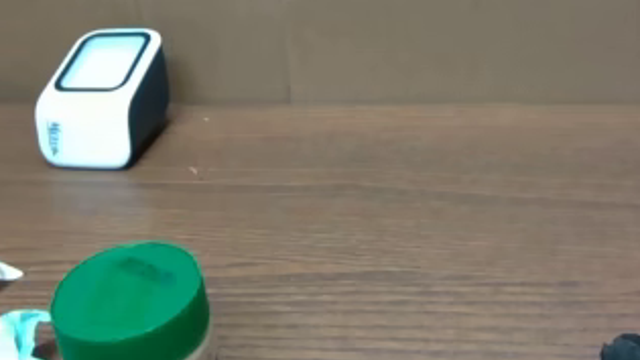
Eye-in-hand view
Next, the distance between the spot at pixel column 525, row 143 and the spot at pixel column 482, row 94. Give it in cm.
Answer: The distance of the spot at pixel column 525, row 143 from the spot at pixel column 482, row 94 is about 9.1 centimeters.
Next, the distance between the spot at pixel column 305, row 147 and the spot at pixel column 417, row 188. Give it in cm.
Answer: The distance of the spot at pixel column 305, row 147 from the spot at pixel column 417, row 188 is about 11.5 centimeters.
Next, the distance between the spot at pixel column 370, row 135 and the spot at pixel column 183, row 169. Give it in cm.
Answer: The distance of the spot at pixel column 370, row 135 from the spot at pixel column 183, row 169 is about 16.4 centimeters.
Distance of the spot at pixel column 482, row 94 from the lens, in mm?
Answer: In camera coordinates, the spot at pixel column 482, row 94 has a depth of 618 millimeters.
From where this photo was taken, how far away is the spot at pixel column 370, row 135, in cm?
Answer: The distance between the lens and the spot at pixel column 370, row 135 is 58.1 centimeters.
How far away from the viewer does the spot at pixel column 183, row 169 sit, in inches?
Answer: The camera sees the spot at pixel column 183, row 169 at a depth of 21.7 inches.
